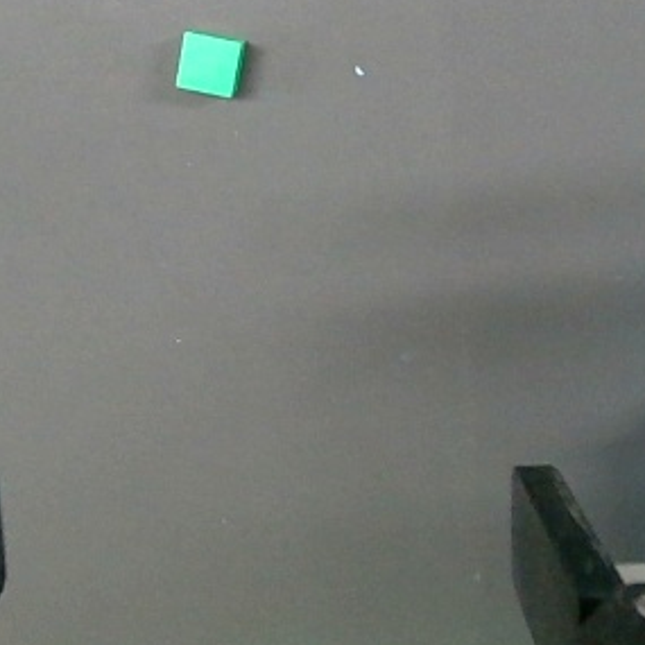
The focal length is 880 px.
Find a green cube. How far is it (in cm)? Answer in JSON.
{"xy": [209, 66], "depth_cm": 55.1}
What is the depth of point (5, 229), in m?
0.602
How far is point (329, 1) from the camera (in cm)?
56.7
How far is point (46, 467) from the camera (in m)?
0.640
